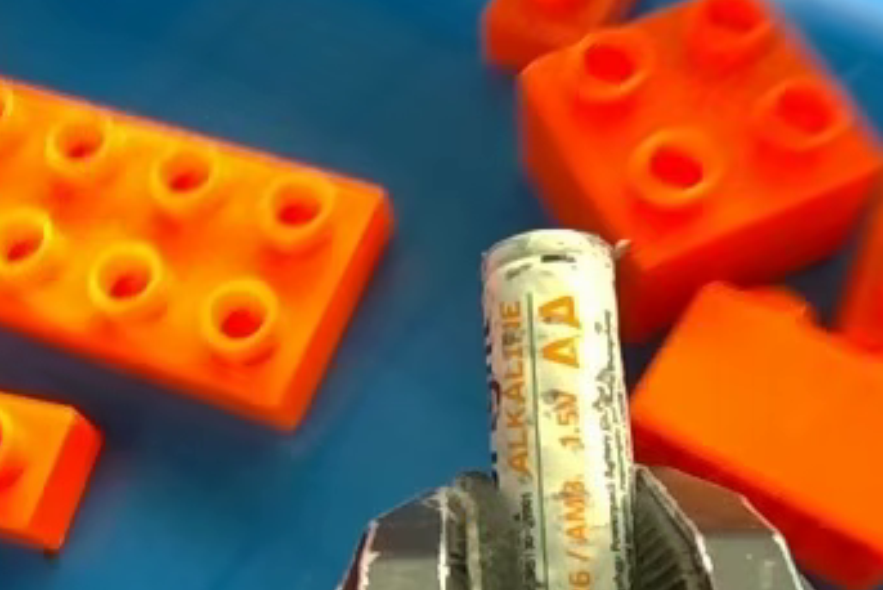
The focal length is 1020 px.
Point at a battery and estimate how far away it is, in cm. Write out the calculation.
Location: (559, 467)
Edge pixels: (501, 483), (634, 468)
Size in the image = √((634 − 501)² + (483 − 468)²) = 134 px
True size ≈ 1.2 cm
Depth = focal length × true size ÷ size in the image = 1020 × 1.2 ÷ 134 = 9.1 cm
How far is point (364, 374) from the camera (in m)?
0.126
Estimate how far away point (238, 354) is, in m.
0.115
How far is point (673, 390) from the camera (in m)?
0.108
